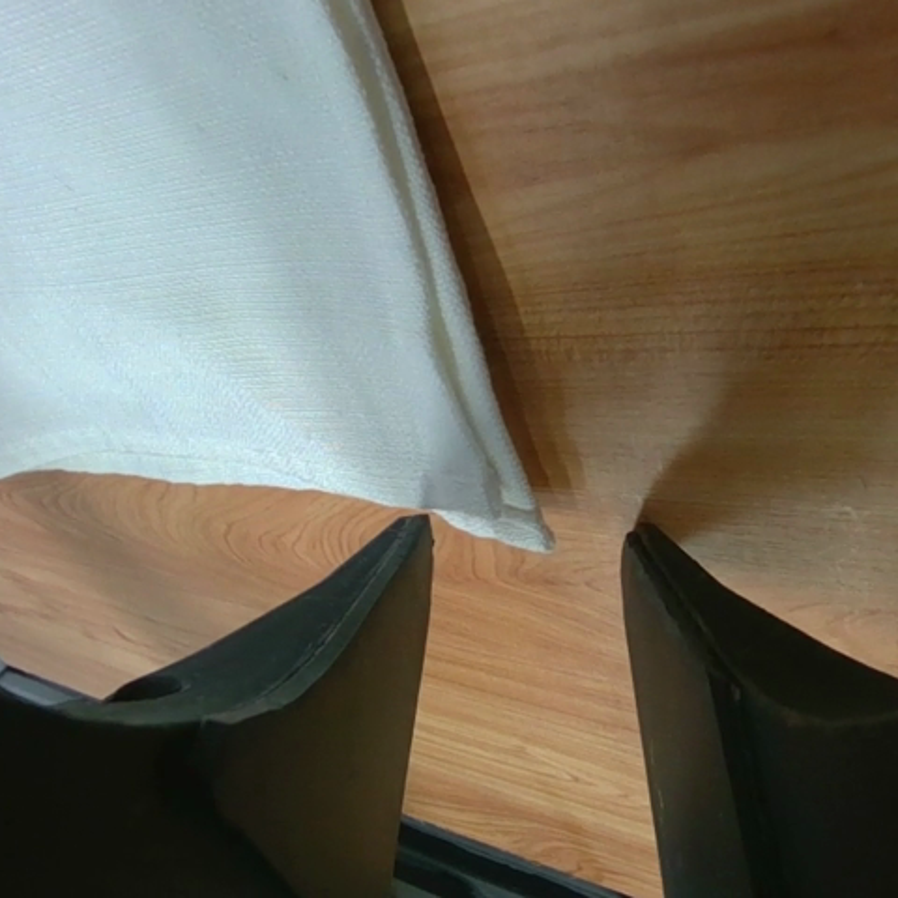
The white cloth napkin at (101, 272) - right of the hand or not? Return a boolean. False
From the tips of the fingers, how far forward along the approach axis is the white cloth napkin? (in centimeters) 4.8 centimeters from the fingertips.
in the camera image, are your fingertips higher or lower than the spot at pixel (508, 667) The fingertips are higher in the camera image.
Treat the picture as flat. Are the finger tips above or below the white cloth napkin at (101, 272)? The finger tips appear below the white cloth napkin at (101, 272) in the picture.
